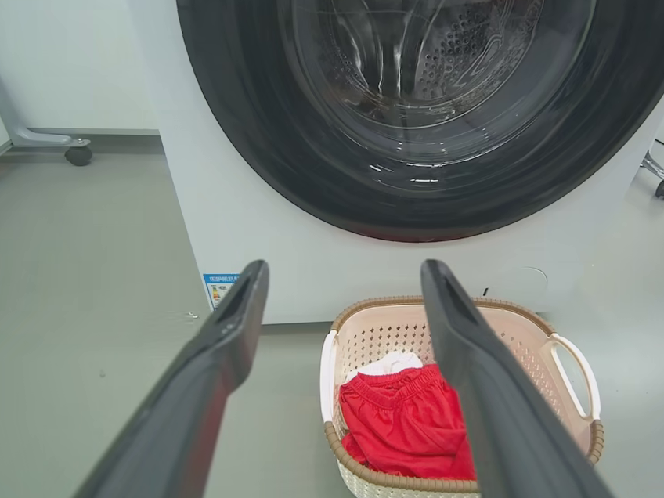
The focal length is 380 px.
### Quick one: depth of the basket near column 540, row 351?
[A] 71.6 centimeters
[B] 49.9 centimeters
B

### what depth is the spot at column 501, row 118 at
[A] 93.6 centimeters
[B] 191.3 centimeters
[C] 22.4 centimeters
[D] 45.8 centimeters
D

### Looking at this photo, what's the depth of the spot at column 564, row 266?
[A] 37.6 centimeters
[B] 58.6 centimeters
B

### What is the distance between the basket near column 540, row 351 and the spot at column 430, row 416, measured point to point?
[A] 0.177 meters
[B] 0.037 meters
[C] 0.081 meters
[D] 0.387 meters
A

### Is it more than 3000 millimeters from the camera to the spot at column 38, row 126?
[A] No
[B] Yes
A

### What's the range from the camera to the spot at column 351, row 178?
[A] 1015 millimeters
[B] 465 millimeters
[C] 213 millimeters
B

